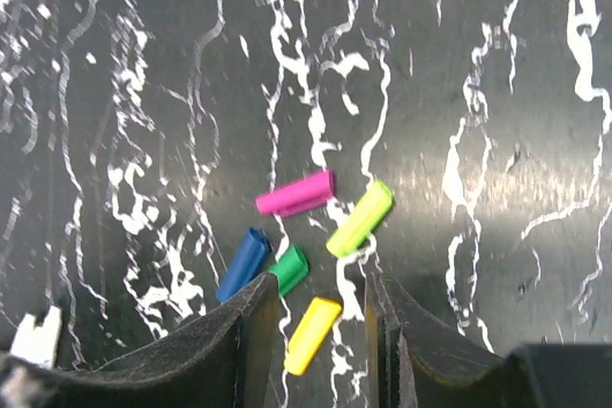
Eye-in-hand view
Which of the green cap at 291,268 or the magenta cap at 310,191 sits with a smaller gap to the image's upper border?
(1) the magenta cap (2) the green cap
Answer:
(1)
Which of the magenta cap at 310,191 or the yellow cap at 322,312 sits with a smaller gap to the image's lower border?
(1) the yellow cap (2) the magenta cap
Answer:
(1)
